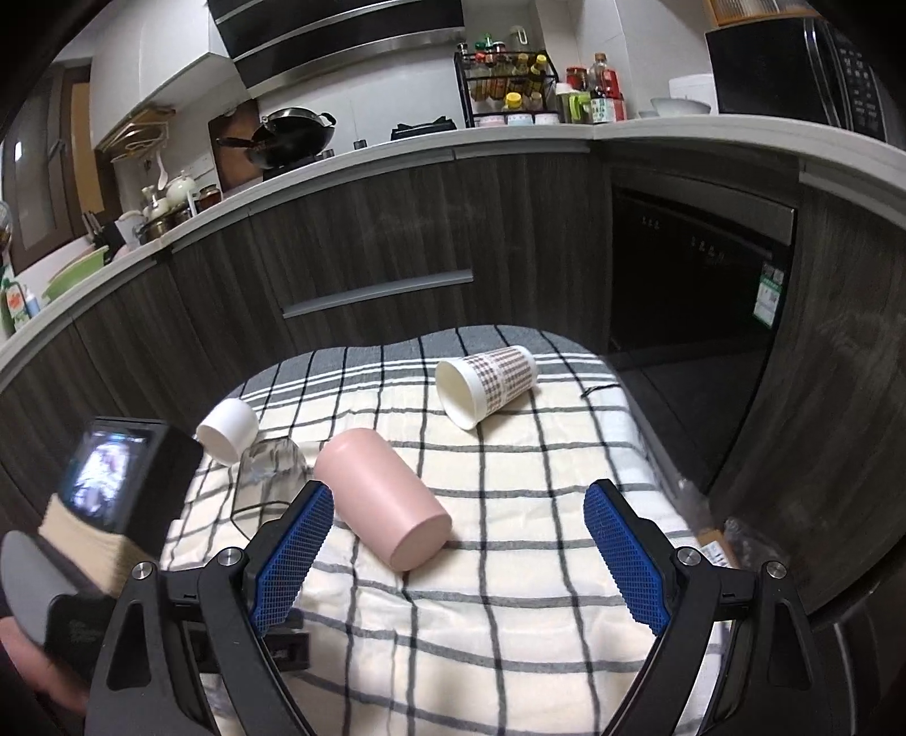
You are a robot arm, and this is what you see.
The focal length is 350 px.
Can I get the width of the paper cup at column 487, row 385?
A. 2.4 inches B. 5.1 inches
A
What is the longest measurement of the paper cup at column 487, row 385?
A. 8.8 inches B. 18.5 inches C. 4.2 inches
C
Between the paper cup at column 487, row 385 and the pink cup at column 383, row 504, what's the distance?
A. 12.8 inches B. 2.8 inches C. 6.0 inches
C
Which one is more in the foreground, the pink cup at column 383, row 504 or the paper cup at column 487, row 385?
A. the paper cup B. the pink cup
B
